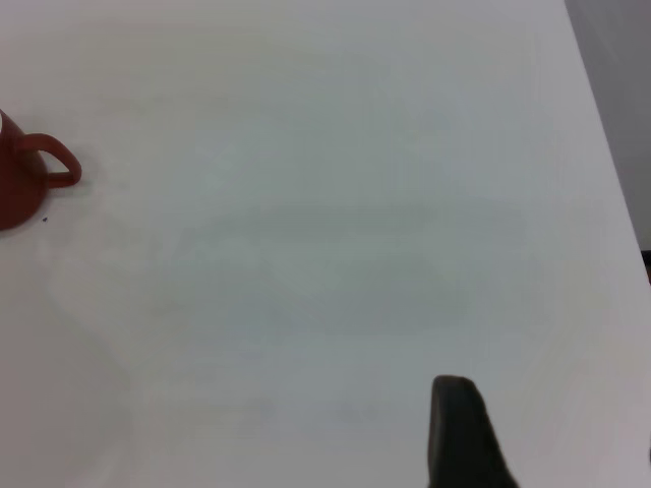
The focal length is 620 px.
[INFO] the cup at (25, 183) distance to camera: 52.7 cm
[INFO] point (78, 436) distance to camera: 46.3 cm
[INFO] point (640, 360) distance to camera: 50.0 cm
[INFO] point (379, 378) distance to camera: 48.8 cm
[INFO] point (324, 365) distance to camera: 49.2 cm
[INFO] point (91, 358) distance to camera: 49.3 cm
